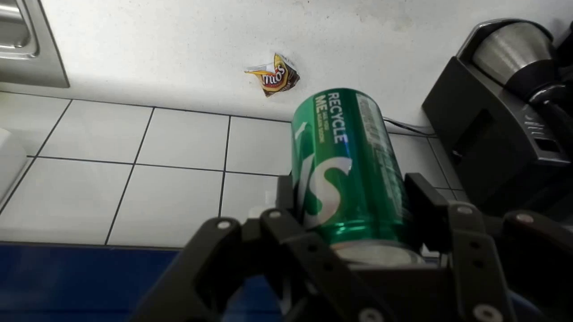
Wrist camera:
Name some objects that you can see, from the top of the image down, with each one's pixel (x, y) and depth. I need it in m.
metal sink: [29, 54], 0.750 m
crumpled snack wrapper: [280, 75], 0.750 m
black coffee machine: [501, 108], 0.654 m
white plastic object: [12, 154], 0.657 m

